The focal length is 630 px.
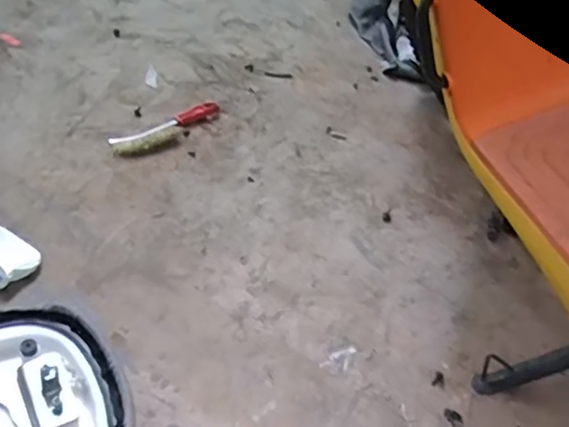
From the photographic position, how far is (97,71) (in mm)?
1206

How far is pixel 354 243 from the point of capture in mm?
1007

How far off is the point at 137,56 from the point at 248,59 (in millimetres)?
228

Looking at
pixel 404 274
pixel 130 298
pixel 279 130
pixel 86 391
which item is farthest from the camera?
pixel 279 130

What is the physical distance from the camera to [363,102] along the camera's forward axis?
1.30 m

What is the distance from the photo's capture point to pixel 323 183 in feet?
3.63

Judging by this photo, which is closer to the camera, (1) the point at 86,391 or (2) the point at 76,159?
(1) the point at 86,391

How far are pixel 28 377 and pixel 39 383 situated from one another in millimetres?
16

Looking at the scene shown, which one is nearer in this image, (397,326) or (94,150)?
(397,326)

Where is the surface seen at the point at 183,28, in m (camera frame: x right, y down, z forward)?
(-0.214, -0.391, 1.331)

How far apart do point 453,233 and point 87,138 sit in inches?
25.37

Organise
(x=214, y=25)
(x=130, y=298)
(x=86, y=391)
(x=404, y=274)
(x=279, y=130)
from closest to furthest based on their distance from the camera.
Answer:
(x=86, y=391), (x=130, y=298), (x=404, y=274), (x=279, y=130), (x=214, y=25)

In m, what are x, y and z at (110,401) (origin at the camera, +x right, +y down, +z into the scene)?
(-0.199, 0.214, 0.715)

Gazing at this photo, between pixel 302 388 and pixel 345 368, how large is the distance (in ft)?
0.22

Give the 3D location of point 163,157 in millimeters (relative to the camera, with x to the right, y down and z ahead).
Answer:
(-208, -97, 1079)

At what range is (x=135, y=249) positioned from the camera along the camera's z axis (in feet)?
3.08

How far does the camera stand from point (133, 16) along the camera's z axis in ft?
4.43

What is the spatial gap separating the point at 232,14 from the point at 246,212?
2.040ft

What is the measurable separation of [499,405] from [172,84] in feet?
2.65

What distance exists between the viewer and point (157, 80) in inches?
48.22

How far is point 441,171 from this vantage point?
3.878ft

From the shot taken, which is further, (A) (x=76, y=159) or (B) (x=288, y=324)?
(A) (x=76, y=159)

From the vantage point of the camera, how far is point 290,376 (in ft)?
2.77
